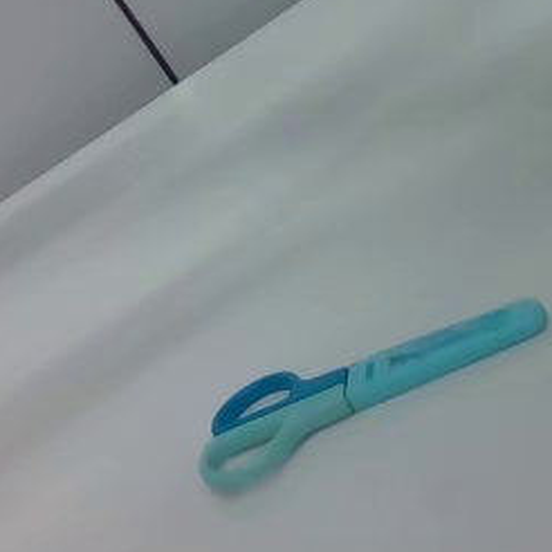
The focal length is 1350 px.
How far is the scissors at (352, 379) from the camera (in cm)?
44.0
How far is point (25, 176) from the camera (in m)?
0.832
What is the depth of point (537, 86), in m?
0.576
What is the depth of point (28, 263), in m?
0.694
